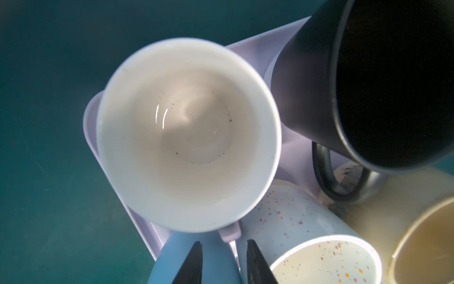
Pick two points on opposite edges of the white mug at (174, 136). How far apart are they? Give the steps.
Actual span ≈ 8.1 cm
Endpoints: (97, 142), (278, 128)
Span in pixels = √((278 - 97)² + (142 - 128)²) = 182 px
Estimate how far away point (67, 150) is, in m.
0.151
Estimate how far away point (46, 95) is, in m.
0.138
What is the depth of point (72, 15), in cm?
12.5
